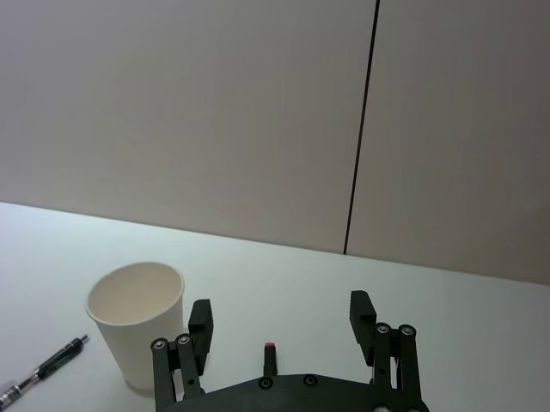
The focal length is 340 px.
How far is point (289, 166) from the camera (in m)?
0.527
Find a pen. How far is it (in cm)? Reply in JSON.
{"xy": [43, 372], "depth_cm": 37.5}
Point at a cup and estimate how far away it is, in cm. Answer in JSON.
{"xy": [134, 306], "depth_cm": 36.0}
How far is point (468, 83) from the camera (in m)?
0.410
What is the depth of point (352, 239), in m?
0.563
